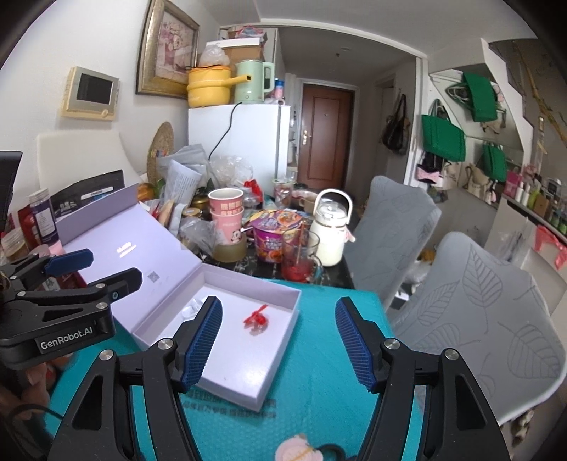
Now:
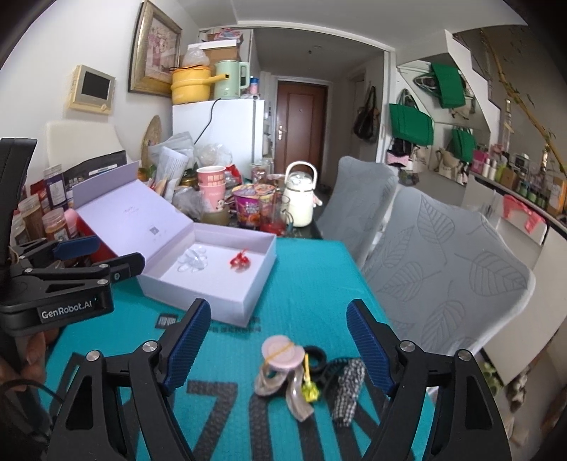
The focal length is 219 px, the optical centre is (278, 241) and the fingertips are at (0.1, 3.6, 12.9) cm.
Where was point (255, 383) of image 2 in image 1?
out of view
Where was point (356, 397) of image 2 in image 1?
out of view
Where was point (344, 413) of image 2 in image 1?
out of view
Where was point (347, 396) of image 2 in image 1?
out of view
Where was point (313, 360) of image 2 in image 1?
[330, 457]
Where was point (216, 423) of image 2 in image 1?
out of view
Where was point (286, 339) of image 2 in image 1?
[304, 443]
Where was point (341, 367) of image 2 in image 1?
out of view
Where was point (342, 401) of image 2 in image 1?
out of view
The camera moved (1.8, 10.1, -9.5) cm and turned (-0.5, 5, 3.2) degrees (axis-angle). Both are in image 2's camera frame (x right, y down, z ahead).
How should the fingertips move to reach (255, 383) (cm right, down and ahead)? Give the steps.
In image 1: out of view, so can't triangulate
Estimated depth ≈ 24.4 cm
Right of the camera ≈ -3.0 cm
Down from the camera ≈ 18.6 cm
Offset = (right, down, depth) - fingertips = (-3.0, 18.6, 24.4) - (0.1, 3.6, 12.9) = (-3.1, 15.0, 11.5) cm
If I closed now, would that point be between the fingertips? no
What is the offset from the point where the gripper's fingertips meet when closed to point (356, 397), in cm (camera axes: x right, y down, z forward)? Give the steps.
In image 1: out of view, so can't triangulate
Estimated depth ≈ 21.2 cm
Right of the camera ≈ 9.8 cm
Down from the camera ≈ 19.7 cm
Offset = (right, down, depth) - fingertips = (9.8, 19.7, 21.2) - (0.1, 3.6, 12.9) = (9.7, 16.1, 8.3) cm
If I closed now, would that point be between the fingertips? no
